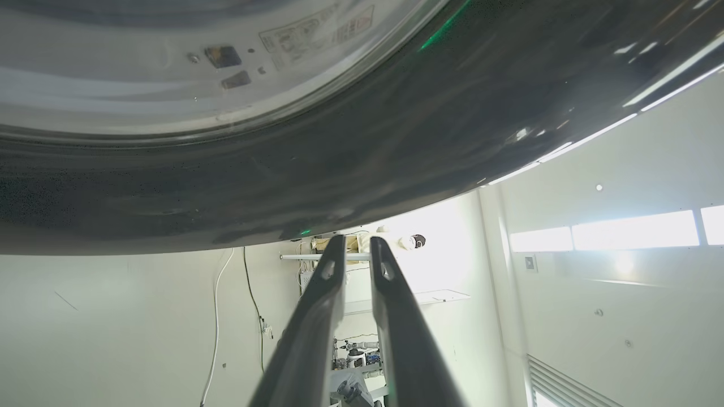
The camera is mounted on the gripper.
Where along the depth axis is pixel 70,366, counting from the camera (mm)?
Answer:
473 millimeters
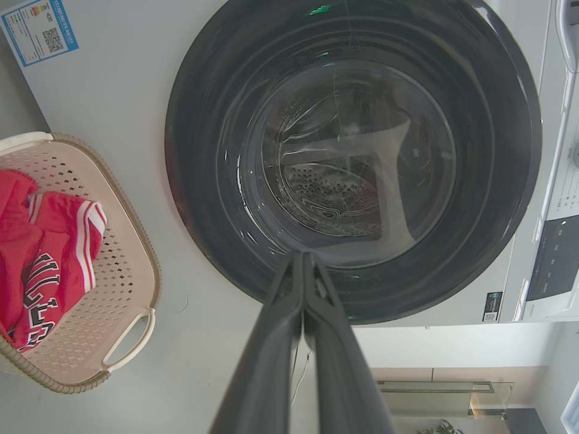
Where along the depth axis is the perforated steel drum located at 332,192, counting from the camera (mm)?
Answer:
449 millimeters
